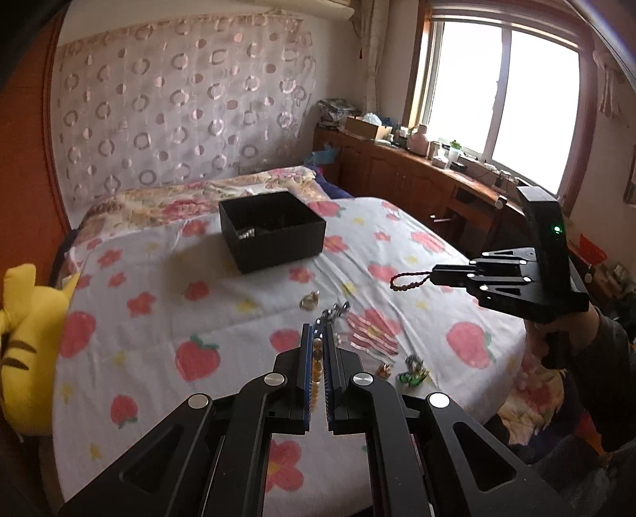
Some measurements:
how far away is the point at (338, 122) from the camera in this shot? About 1.93 m
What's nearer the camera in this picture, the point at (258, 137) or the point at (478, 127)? The point at (478, 127)
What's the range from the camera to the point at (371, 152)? About 1.67 m
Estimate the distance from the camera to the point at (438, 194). About 1.32 m
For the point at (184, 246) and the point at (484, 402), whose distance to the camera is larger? The point at (184, 246)
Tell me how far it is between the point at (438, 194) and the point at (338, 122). About 1.21 m
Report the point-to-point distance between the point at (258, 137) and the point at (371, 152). About 1.00 m
